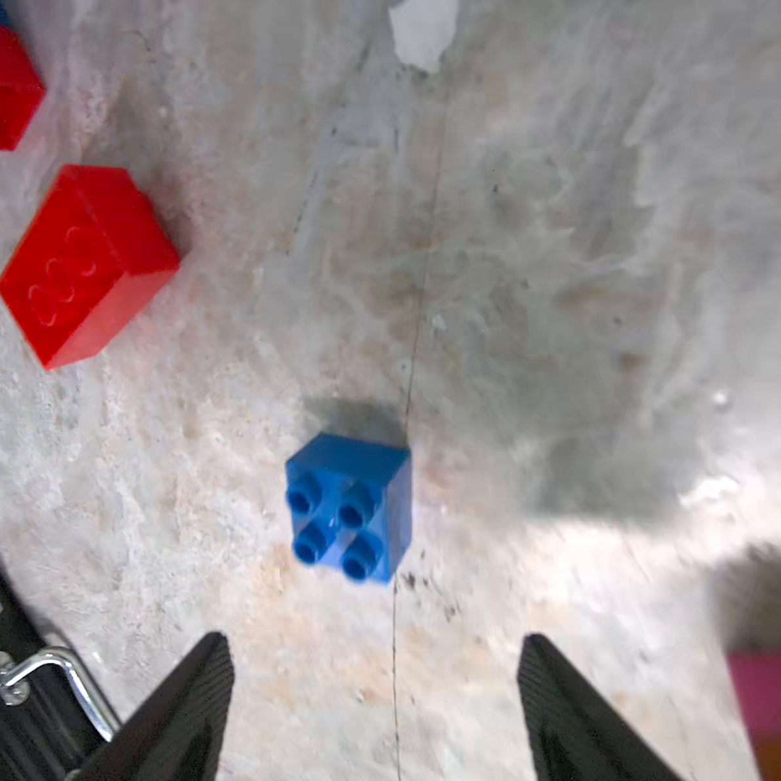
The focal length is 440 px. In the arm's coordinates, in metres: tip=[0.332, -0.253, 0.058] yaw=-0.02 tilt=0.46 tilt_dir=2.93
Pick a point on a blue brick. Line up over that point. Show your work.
Blue brick: at (347, 506)
Spot straight below the gripper: (439, 522)
Error right in the picture ~ -0.018 m
Error up in the picture ~ 0.014 m
Picture right, in the arm's axes = (cos(yaw), sin(yaw)) = (cos(-0.02), sin(-0.02)) = (1.000, -0.020)
Picture up, in the arm's axes = (-sin(yaw), cos(yaw)) = (0.020, 1.000)
Move = error right * picture right + error up * picture up = -0.018 * (1.000, -0.020) + 0.014 * (0.020, 1.000) = (-0.018, 0.014) m
Target = tip + move = (0.332, -0.253) + (-0.018, 0.014) = (0.314, -0.239) m
Distance to move = sqrt((-0.018)**2 + 0.014**2) = 0.023 m
Lined up before the move (within 0.02 m)? 0.023 >= 0.02, so no
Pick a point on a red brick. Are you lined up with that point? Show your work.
Red brick: at (88, 263)
Spot straight below the gripper: (439, 522)
Error right in the picture ~ -0.103 m
Error up in the picture ~ 0.069 m
Picture right, in the arm's axes = (cos(yaw), sin(yaw)) = (cos(-0.02), sin(-0.02)) = (1.000, -0.020)
Picture up, in the arm's axes = (-sin(yaw), cos(yaw)) = (0.020, 1.000)
Move = error right * picture right + error up * picture up = -0.103 * (1.000, -0.020) + 0.069 * (0.020, 1.000) = (-0.102, 0.071) m
Target = tip + move = (0.332, -0.253) + (-0.102, 0.071) = (0.230, -0.182) m
Distance to move = sqrt((-0.102)**2 + 0.071**2) = 0.124 m
Lined up (within 0.02 m)? 0.124 >= 0.02, so no
